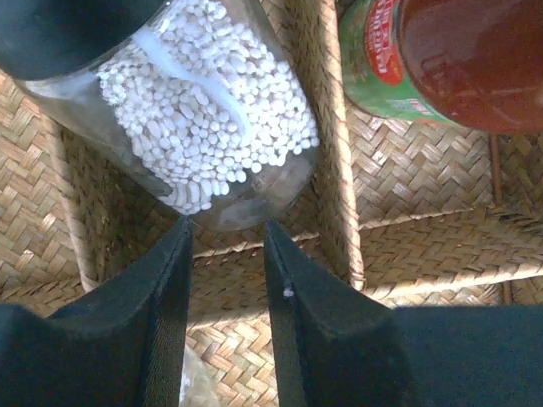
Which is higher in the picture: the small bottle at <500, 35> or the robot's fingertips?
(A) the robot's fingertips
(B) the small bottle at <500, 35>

(B) the small bottle at <500, 35>

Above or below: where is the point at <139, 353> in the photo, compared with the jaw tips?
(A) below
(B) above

(A) below

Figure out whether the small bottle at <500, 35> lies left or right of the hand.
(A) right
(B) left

(A) right

